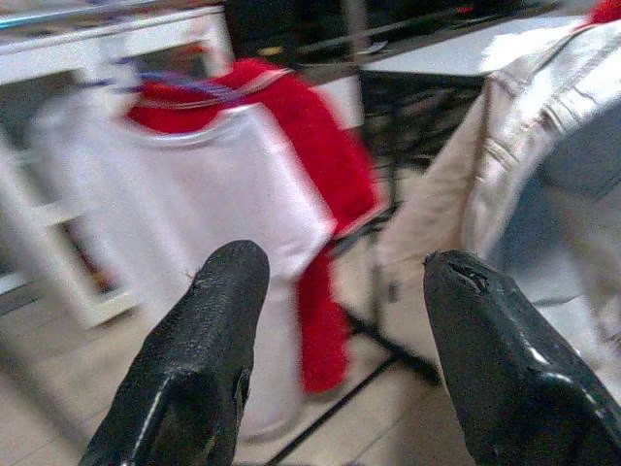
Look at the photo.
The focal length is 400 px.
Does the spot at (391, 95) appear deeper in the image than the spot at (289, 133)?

Yep.

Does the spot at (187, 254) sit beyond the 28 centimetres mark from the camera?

Yep.

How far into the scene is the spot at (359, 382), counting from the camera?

Looks like 93.9 centimetres.

